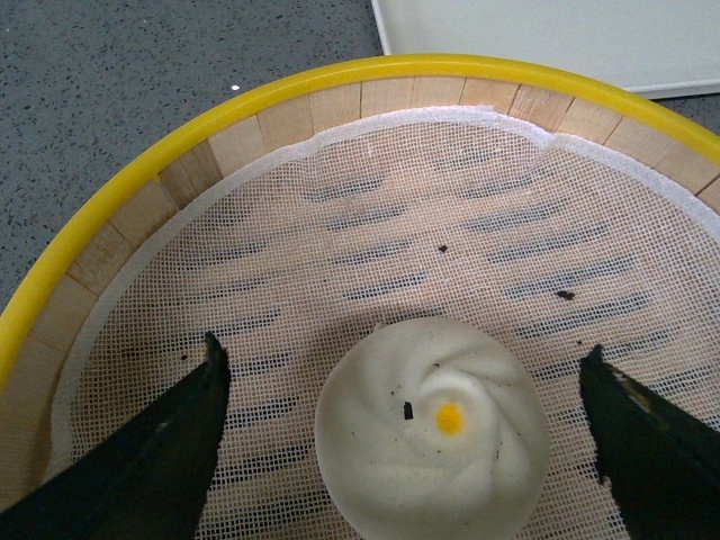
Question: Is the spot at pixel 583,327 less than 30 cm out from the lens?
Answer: yes

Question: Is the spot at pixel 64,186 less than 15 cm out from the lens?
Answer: no

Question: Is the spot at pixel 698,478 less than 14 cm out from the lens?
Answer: yes

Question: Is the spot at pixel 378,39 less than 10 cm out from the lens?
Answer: no

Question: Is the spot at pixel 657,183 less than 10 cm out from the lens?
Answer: no

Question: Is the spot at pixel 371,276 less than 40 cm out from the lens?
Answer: yes

